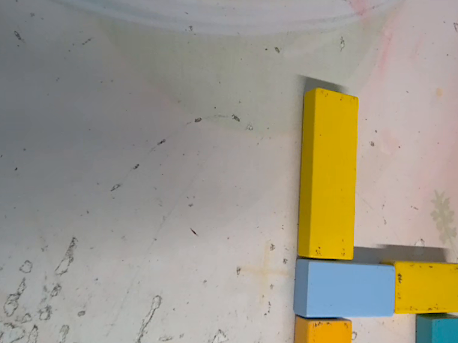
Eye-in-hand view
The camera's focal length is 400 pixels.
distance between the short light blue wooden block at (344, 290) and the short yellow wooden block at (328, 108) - 3.8 in.
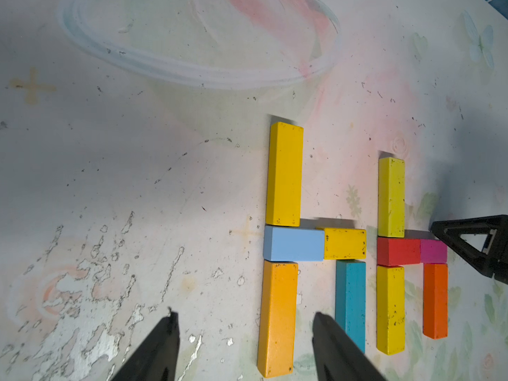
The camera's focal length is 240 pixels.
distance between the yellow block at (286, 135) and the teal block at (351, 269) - 5.8 in.
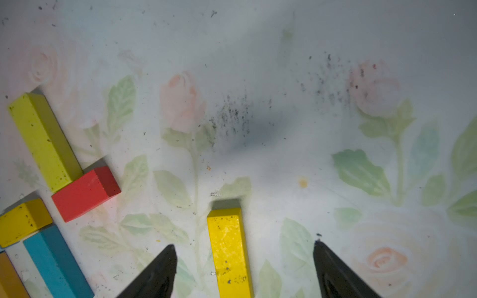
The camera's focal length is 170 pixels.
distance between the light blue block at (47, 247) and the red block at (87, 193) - 3.3 in.
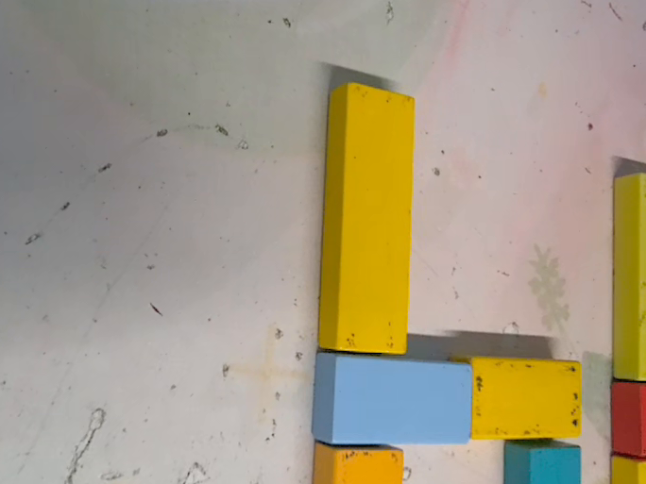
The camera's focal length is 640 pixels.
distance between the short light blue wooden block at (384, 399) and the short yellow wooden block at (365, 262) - 1.8 in.
